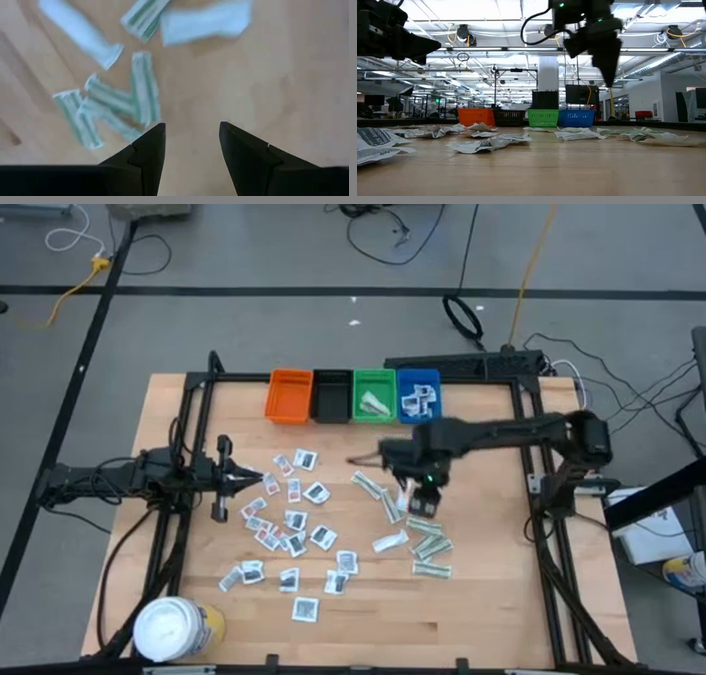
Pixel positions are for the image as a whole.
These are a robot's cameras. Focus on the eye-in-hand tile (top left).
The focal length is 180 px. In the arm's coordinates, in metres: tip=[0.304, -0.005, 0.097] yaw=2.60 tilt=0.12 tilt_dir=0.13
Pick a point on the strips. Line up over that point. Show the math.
Strips: pixel (112, 106)
Where the gripper would land: (192, 78)
Gap right in the image ≈ -0.099 m
Gap up in the image ≈ -0.037 m
Image right, in the arm's axes = (cos(yaw), sin(yaw)) = (cos(2.60), sin(2.60)) = (-0.857, 0.516)
Image up, in the arm's axes = (-sin(yaw), cos(yaw)) = (-0.516, -0.857)
Move = gap right * image right + gap up * image up = -0.099 * (-0.857, 0.516) + (-0.037) * (-0.516, -0.857) = (0.104, -0.019) m
Target = tip + move = (0.304, -0.005) + (0.104, -0.019) = (0.408, -0.024) m
Length of the move = sqrt(0.104^2 + (-0.019)^2) = 0.106 m
Lined up already (within 0.02 m)? 0.106 >= 0.02, so no
